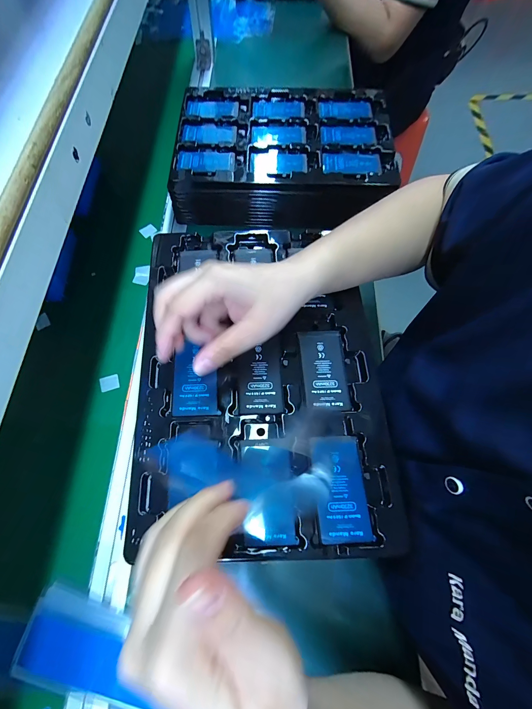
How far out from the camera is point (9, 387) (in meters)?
0.19

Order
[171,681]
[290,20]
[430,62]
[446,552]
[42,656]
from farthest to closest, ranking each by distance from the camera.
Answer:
[430,62], [290,20], [42,656], [446,552], [171,681]

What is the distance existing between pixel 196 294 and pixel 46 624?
0.36 m

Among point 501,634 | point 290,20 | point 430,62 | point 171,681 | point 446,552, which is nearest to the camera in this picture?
point 171,681

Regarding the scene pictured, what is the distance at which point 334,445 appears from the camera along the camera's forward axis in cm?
26.3

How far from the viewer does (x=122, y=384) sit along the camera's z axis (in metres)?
0.38

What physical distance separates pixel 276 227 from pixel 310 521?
43.9 cm

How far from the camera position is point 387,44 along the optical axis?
76.9 cm

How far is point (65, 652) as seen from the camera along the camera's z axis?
244 mm

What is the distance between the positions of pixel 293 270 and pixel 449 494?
7.93 inches

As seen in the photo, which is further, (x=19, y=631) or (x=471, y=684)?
(x=19, y=631)

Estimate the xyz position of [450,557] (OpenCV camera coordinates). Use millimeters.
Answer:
(123, 140, 198)

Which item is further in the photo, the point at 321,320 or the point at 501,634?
the point at 321,320

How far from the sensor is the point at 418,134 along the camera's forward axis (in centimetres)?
109.5

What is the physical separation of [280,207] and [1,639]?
2.049 ft

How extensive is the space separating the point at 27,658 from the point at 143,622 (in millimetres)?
288

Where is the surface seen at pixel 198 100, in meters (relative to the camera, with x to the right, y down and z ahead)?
(-0.119, -0.416, 0.525)

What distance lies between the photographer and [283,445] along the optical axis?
0.26 meters

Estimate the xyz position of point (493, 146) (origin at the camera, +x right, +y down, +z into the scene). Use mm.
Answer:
(1211, -1094, 1824)

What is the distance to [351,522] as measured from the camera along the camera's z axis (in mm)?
236

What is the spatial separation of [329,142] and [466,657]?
1.936ft

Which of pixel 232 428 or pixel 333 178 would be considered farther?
pixel 333 178

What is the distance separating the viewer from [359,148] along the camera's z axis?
1.593 ft
